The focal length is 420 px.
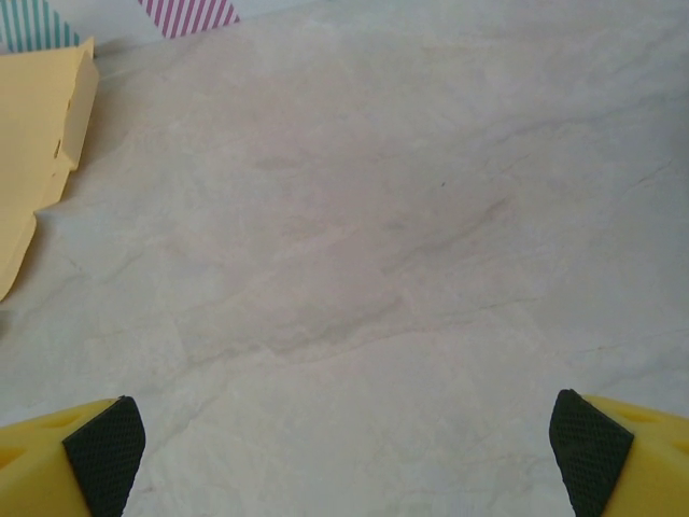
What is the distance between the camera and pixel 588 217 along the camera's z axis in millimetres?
264

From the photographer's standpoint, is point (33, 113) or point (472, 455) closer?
point (472, 455)

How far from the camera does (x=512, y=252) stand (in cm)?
26.8

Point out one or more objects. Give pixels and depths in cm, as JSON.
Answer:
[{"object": "paper box", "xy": [32, 140], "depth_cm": 43.7}]

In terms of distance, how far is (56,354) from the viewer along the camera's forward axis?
0.33 m

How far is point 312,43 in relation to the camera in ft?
1.27

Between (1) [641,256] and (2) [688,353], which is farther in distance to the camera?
(1) [641,256]

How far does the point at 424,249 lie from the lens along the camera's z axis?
0.933 ft

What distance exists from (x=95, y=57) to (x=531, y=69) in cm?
45.2

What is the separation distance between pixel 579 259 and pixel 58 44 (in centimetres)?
54.4

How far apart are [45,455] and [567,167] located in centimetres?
30.6

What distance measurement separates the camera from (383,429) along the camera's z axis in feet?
0.81

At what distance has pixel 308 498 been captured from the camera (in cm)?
24.4

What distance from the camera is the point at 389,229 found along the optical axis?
29.6cm

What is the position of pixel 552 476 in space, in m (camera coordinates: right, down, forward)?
(0.111, 0.113, 0.218)

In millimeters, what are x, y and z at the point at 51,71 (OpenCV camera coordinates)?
(-303, -198, 440)

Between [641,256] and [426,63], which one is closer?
[641,256]

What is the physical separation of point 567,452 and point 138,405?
0.941ft
